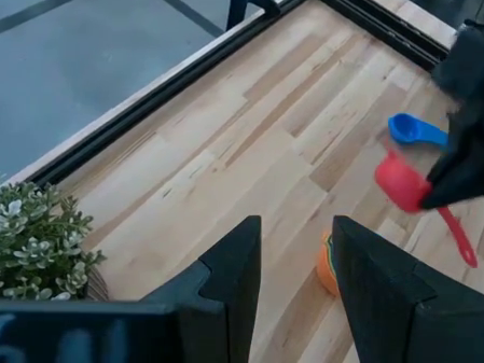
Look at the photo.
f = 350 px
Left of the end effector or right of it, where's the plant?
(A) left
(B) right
A
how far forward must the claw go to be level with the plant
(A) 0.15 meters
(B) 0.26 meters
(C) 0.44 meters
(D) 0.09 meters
D
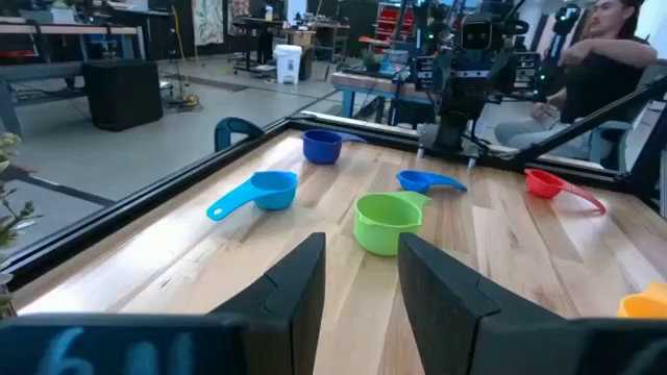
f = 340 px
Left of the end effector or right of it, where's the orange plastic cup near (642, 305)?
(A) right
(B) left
A
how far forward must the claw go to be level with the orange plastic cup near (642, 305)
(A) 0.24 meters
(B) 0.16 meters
B
